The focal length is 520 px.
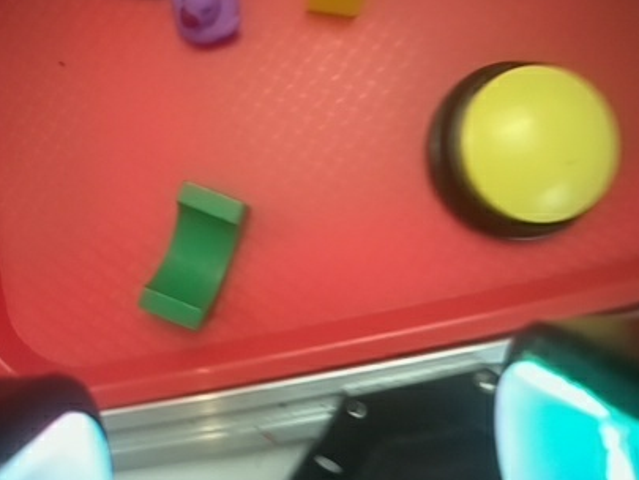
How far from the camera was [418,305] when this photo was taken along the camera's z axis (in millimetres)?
257

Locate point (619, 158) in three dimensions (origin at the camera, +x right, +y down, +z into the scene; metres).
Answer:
(0.155, -0.042, 0.264)

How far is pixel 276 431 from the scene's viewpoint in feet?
0.81

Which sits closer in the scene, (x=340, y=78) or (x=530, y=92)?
(x=530, y=92)

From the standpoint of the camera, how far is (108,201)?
251mm

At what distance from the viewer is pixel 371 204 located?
0.26 meters

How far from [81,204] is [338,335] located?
0.460 ft

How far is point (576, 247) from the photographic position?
0.26m

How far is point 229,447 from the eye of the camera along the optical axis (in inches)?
9.74

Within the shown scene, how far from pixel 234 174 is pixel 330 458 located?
0.14 m

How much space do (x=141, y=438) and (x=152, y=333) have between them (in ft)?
0.16

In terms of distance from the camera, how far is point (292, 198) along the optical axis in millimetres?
255

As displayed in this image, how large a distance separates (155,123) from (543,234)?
198 millimetres

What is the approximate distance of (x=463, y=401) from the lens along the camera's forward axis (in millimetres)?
237

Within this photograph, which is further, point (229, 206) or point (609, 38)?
point (609, 38)

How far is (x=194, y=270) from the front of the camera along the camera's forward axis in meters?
0.24

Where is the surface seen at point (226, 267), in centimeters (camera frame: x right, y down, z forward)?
(-4.4, 1.3, 24.6)

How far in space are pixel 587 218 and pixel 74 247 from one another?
25.6cm

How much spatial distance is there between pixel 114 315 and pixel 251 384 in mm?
74

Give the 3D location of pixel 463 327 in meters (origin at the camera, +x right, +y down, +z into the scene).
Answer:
(0.068, 0.041, 0.247)

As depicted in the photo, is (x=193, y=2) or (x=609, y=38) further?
(x=609, y=38)
